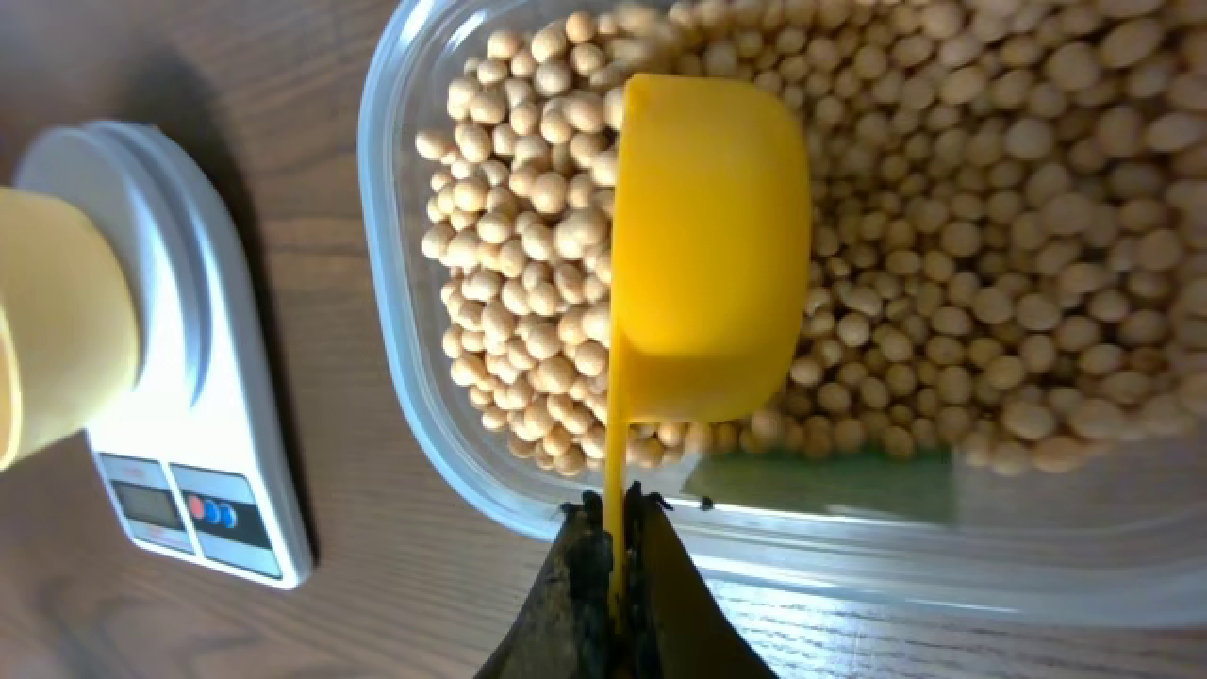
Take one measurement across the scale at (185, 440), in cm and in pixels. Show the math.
Physical span ≈ 21.8 cm
Edge pixels: (102, 123), (231, 575)
Span in pixels = √((231 - 102)² + (575 - 123)²) = 470 px
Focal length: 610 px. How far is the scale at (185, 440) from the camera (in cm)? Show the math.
Distance = focal length · physical span / span in pixels = 610 · 21.8 / 470 = 28.3 cm
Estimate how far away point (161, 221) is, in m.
0.242
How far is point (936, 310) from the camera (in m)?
0.107
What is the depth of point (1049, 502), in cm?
9.4
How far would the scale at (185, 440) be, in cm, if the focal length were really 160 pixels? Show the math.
Distance = focal length · physical span / span in pixels = 160 · 21.8 / 470 = 7.4 cm
